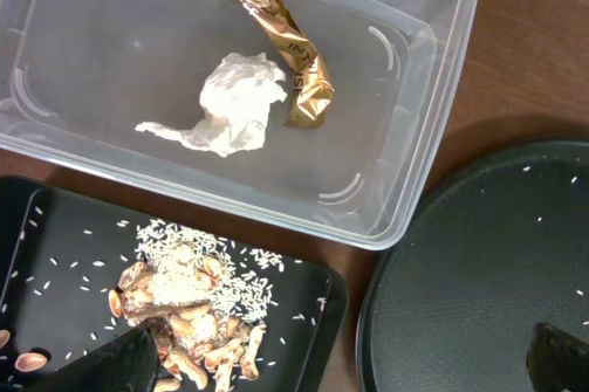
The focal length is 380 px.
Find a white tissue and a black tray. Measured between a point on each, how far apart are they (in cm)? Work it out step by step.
White tissue: pixel (240, 93), depth: about 26.0 cm
Black tray: pixel (53, 320), depth: about 30.7 cm
Gap in the image plane: about 23.8 cm
Depth gap = 30.7 - 26.0 = 4.7 cm
Straight-line distance = sqrt(gap in the image plane^2 + depth gap^2) = sqrt(23.8^2 + 4.7^2) = 24.3 cm
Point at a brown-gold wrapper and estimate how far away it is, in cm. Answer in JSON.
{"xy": [313, 86], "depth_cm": 28.5}
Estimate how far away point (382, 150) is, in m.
0.329
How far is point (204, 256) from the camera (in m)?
0.316
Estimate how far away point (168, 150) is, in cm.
30.7
